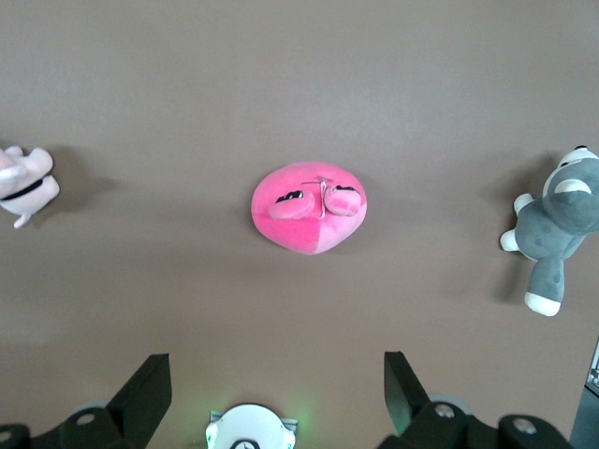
What's the camera depth reading for the surface at 494,24? Give it in cm. Digits only.
61.3
Let me know how far beyond the surface at 457,50 the surface at 65,347 sits along the viewing direction. Give it in cm. Digits only.
12.4
Kindly provide the distance between the surface at 28,197 and the pink toy located at 309,208. Give it in cm. Digits only.
50.7
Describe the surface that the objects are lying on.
They are on a smooth, plain, greyish-beige surface.
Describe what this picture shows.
A robot's wrist or gripper camera looks at three soft plush toys spread out on a plain surface, with dark gripper parts and a white device at the bottom edge.
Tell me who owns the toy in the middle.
I can't tell from the photo who owns it.
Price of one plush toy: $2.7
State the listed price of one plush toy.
One plush toy is listed at $2.7.
